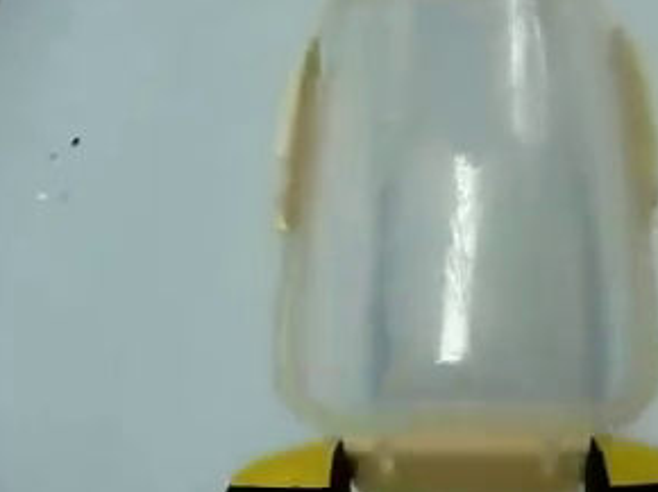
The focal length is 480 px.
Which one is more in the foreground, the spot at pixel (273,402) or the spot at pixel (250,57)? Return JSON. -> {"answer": "spot at pixel (273,402)"}
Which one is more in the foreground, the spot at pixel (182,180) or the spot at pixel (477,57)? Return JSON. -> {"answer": "spot at pixel (477,57)"}
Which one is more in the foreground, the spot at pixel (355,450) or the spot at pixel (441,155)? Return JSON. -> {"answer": "spot at pixel (355,450)"}
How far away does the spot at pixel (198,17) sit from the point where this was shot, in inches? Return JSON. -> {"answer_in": 15.0}
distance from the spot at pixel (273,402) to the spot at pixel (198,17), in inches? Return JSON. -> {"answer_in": 12.6}
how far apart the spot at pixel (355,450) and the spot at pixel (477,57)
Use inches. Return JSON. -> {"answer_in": 7.3}
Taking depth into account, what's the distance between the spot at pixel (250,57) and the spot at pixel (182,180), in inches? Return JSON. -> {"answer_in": 4.0}
